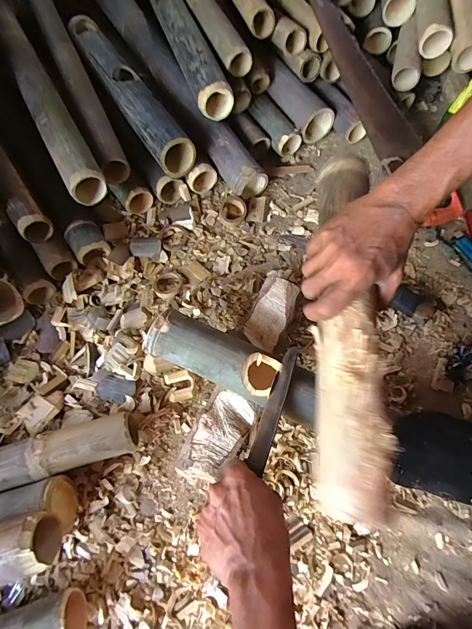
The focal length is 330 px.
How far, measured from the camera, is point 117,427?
47.5 centimetres

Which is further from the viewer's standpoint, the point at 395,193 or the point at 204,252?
the point at 204,252

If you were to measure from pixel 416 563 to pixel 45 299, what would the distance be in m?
0.717

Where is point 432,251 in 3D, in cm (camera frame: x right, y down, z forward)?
(36.6, -11.7, 61.8)

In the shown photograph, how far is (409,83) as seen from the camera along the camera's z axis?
2.194 feet

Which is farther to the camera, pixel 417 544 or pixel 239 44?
pixel 239 44

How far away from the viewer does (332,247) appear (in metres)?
0.347

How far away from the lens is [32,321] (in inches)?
23.73

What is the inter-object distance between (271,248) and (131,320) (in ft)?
0.964

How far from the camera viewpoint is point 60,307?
1.976 feet

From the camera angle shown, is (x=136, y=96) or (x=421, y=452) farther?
(x=136, y=96)

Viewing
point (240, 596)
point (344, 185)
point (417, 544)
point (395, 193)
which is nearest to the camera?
point (240, 596)

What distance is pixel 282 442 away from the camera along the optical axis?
0.508 metres

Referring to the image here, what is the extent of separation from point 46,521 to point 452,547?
522mm

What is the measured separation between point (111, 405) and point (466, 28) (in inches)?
36.51

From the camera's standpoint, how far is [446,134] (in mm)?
299

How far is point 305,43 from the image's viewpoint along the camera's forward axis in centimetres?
65.3

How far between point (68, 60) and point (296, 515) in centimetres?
94.0

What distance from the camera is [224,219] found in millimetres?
666

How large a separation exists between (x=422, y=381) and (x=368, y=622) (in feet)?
1.104

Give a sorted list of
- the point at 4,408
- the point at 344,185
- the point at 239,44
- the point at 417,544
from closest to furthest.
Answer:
the point at 344,185 → the point at 417,544 → the point at 4,408 → the point at 239,44

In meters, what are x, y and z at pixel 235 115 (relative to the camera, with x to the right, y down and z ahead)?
(-0.001, -0.412, 0.687)

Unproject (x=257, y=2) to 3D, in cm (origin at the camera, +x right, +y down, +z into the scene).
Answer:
(4.1, -58.9, 62.7)
